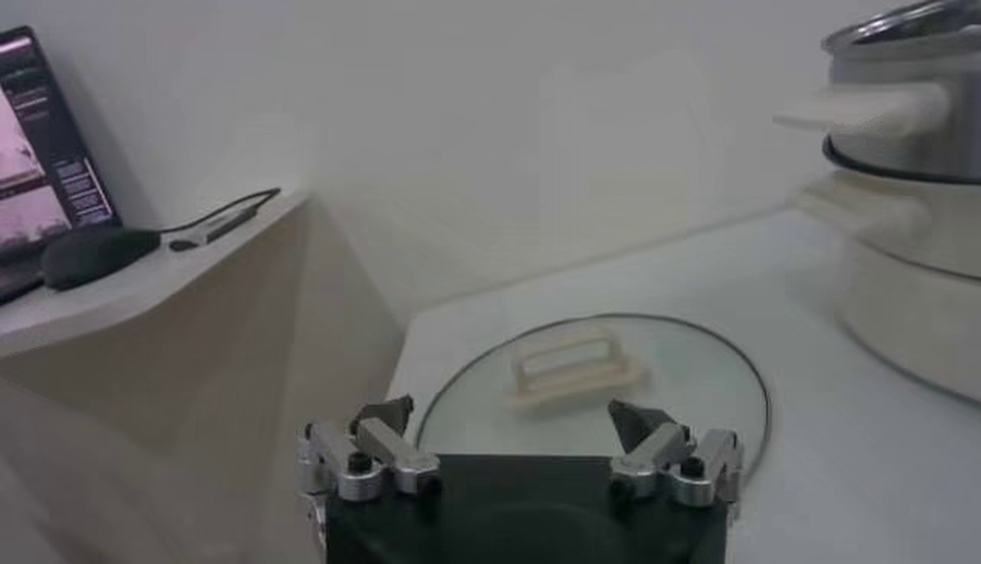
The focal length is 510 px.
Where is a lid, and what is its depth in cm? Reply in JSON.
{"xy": [523, 402], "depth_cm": 39.5}
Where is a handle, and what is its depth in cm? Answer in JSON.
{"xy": [877, 111], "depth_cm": 25.8}
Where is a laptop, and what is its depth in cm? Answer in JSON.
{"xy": [52, 189], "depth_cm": 59.2}
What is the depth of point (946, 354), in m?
0.304
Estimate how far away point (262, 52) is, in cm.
57.8
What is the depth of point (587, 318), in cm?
53.7
